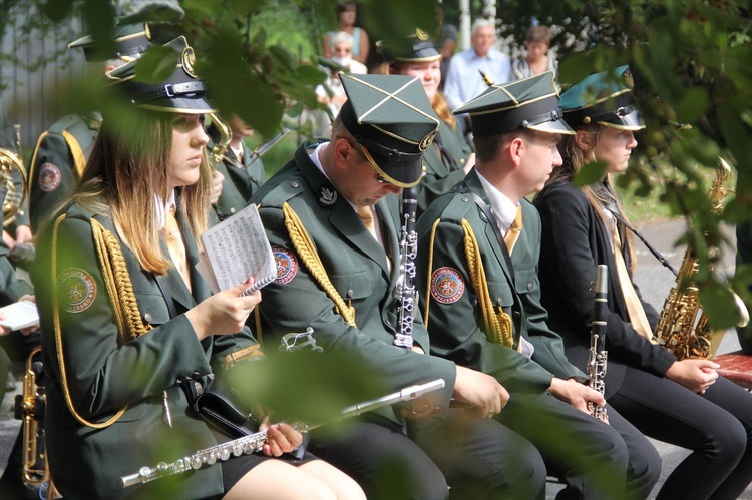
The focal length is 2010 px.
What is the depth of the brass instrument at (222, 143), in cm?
883.2
